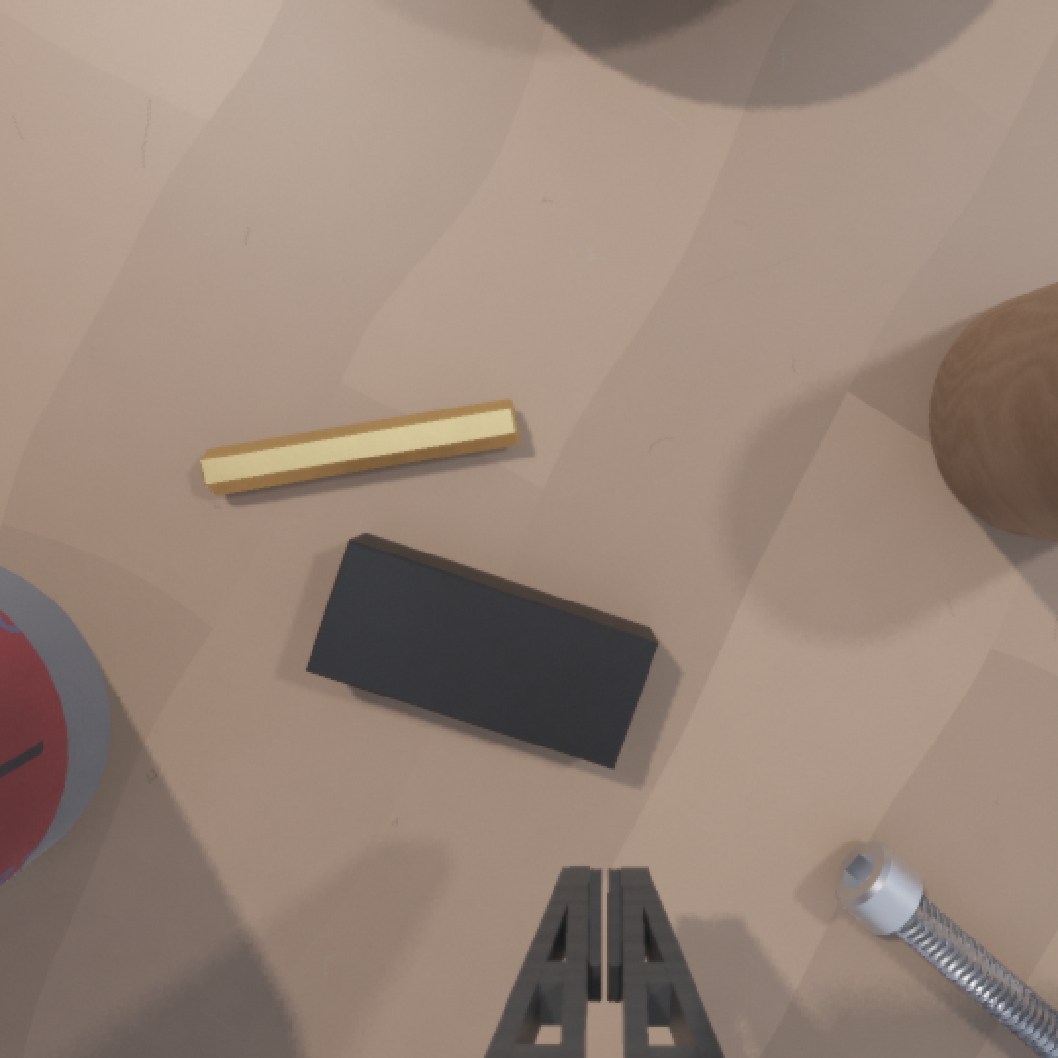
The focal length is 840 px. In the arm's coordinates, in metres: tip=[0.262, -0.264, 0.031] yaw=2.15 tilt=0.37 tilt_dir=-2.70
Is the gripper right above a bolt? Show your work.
Bolt: pixel (951, 951)
Going straight down, the gripper lands at: (592, 761)
Error right in the picture: about 0.073 m
Error up in the picture: about -0.036 m
Picture right, in the arm's axes = (cos(yaw), sin(yaw)) = (cos(2.15), sin(2.15)) = (-0.547, 0.837)
Picture up, in the arm's axes = (-sin(yaw), cos(yaw)) = (-0.837, -0.547)
Move = error right * picture right + error up * picture up = 0.073 * (-0.547, 0.837) + (-0.036) * (-0.837, -0.547) = (-0.010, 0.081) m
Goal = tip + move = (0.262, -0.264) + (-0.010, 0.081) = (0.252, -0.183) m
Distance to move = sqrt((-0.010)^2 + 0.081^2) = 0.082 m
Lined up (within 0.02 m)? 0.082 >= 0.02, so no
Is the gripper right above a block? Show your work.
Block: pixel (482, 649)
Going straight down, the gripper lands at: (592, 761)
Error right in the picture: about -0.021 m
Error up in the picture: about 0.028 m
Picture right, in the arm's axes = (cos(yaw), sin(yaw)) = (cos(2.15), sin(2.15)) = (-0.547, 0.837)
Picture up, in the arm's axes = (-sin(yaw), cos(yaw)) = (-0.837, -0.547)
Move = error right * picture right + error up * picture up = -0.021 * (-0.547, 0.837) + 0.028 * (-0.837, -0.547) = (-0.012, -0.033) m
Goal = tip + move = (0.262, -0.264) + (-0.012, -0.033) = (0.250, -0.297) m
Distance to move = sqrt((-0.012)^2 + (-0.033)^2) = 0.035 m
Lined up (within 0.02 m)? 0.035 >= 0.02, so no
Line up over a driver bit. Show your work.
Driver bit: pixel (359, 447)
Going straight down, the gripper lands at: (592, 761)
Error right in the picture: about -0.045 m
Error up in the picture: about 0.065 m
Picture right, in the arm's axes = (cos(yaw), sin(yaw)) = (cos(2.15), sin(2.15)) = (-0.547, 0.837)
Picture up, in the arm's axes = (-sin(yaw), cos(yaw)) = (-0.837, -0.547)
Move = error right * picture right + error up * picture up = -0.045 * (-0.547, 0.837) + 0.065 * (-0.837, -0.547) = (-0.030, -0.073) m
Goal = tip + move = (0.262, -0.264) + (-0.030, -0.073) = (0.232, -0.337) m
Distance to move = sqrt((-0.030)^2 + (-0.073)^2) = 0.079 m
Already lined up (within 0.02 m)? 0.079 >= 0.02, so no
